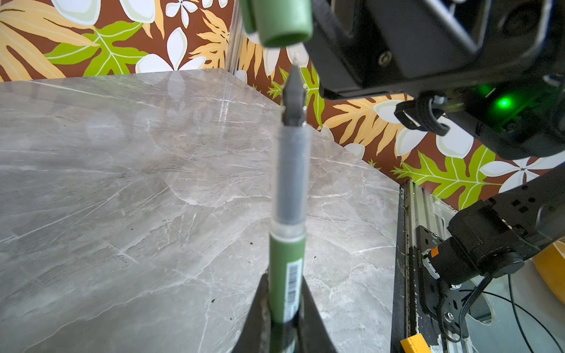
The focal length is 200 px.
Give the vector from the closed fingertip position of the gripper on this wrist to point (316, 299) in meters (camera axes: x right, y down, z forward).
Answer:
(0.048, 0.107, 0.174)

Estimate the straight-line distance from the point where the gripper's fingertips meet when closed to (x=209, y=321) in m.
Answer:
0.17

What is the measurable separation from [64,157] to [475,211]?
616 mm

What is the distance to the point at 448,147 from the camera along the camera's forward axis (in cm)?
54.1

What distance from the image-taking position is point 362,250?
0.36m

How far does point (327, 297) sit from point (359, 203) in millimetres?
231

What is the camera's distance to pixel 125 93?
0.42m

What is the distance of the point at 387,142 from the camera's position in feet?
2.00

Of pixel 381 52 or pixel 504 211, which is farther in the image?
pixel 504 211

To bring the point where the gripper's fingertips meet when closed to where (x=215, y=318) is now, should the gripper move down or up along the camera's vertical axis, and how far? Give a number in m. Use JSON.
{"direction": "down", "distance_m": 0.095}

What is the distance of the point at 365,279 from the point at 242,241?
204mm

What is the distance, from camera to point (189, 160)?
14.08 inches

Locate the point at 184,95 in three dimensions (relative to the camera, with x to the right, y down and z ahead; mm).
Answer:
(-246, -186, 502)

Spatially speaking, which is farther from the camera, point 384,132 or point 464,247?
point 384,132

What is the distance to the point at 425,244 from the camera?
415 mm

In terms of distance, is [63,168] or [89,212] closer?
[89,212]

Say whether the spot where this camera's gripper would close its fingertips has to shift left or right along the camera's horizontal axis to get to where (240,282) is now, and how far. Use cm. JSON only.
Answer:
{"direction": "left", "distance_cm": 5.1}

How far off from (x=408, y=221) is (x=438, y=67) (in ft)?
1.63

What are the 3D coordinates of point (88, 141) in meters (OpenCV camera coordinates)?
(-0.302, -0.048, 0.310)

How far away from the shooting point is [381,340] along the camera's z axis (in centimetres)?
26.1

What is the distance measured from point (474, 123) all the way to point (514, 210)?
0.723 ft

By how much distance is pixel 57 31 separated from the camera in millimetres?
355

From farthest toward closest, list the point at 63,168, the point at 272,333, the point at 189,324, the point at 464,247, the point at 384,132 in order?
the point at 384,132, the point at 464,247, the point at 63,168, the point at 189,324, the point at 272,333

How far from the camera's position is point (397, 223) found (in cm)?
45.1

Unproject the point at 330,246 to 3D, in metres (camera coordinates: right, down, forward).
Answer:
(0.083, 0.115, 0.338)

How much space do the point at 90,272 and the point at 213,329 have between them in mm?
138

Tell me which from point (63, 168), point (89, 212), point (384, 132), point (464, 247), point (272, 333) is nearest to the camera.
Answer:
point (272, 333)
